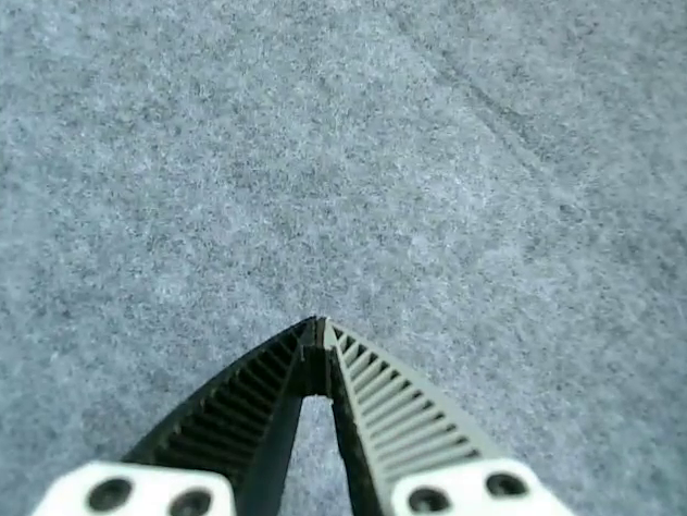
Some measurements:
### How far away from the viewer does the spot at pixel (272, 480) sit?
I'd say 9.4 cm.

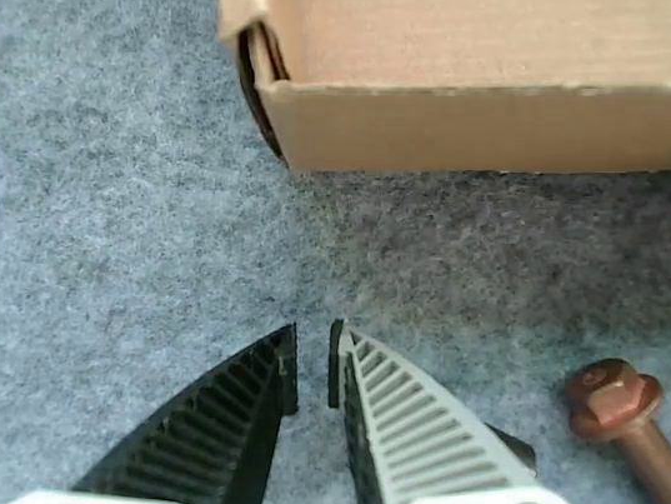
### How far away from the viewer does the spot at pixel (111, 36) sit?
I'd say 12.7 cm.

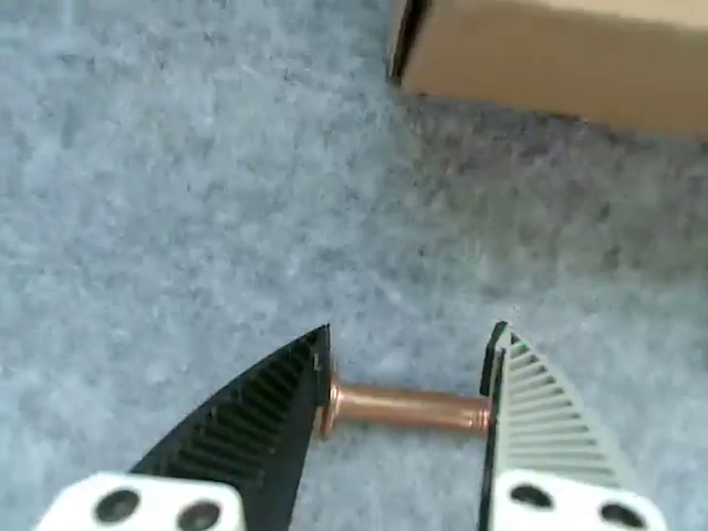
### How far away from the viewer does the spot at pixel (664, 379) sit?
I'd say 13.5 cm.

